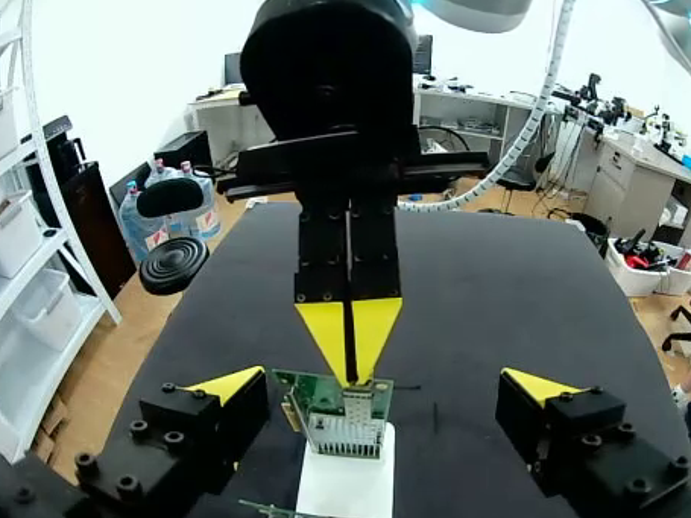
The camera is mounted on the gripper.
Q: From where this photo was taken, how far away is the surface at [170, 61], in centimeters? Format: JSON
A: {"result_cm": 192.8}
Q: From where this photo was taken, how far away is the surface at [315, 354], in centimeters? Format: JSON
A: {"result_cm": 34.8}
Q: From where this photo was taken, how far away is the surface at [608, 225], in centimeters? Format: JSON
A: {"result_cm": 141.6}
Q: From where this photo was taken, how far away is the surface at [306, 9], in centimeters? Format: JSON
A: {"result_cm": 8.0}
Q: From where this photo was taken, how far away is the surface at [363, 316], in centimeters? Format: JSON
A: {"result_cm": 12.9}
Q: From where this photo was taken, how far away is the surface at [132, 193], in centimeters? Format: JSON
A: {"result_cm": 155.6}
